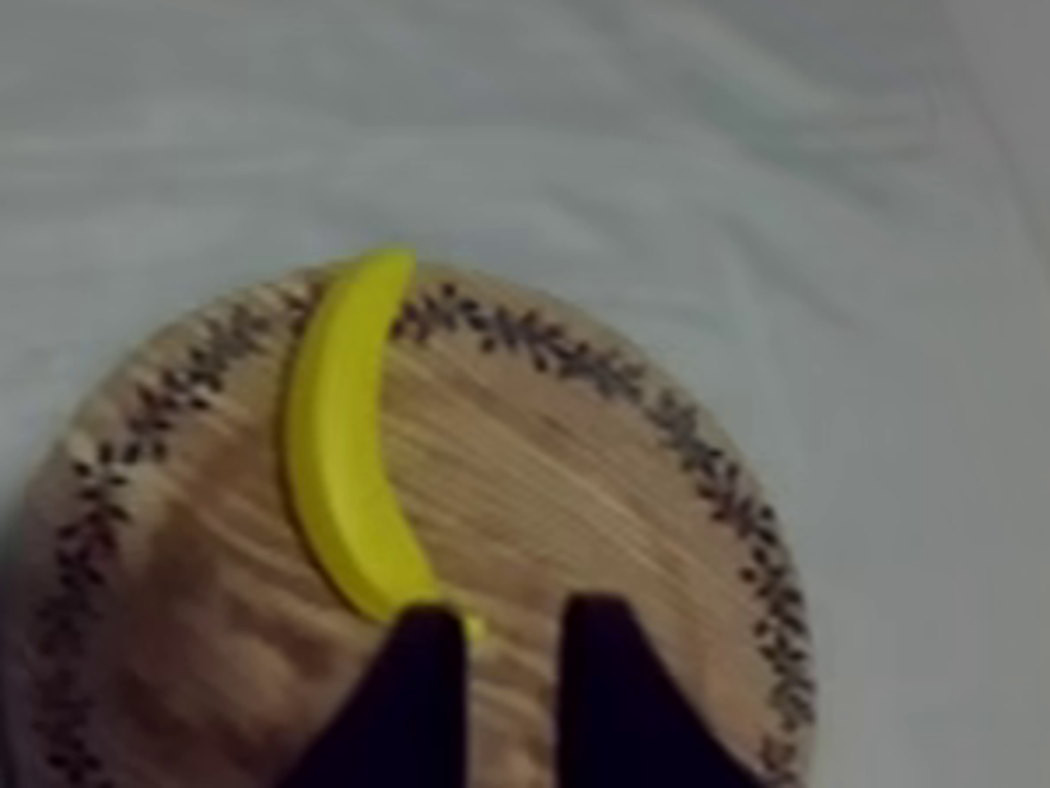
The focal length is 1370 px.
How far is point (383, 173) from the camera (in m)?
0.541
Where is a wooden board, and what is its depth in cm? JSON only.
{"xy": [180, 639], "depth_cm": 44.0}
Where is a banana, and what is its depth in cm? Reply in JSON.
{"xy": [351, 520], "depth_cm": 44.8}
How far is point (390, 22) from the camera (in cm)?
56.9
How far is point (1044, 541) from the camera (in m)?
0.606
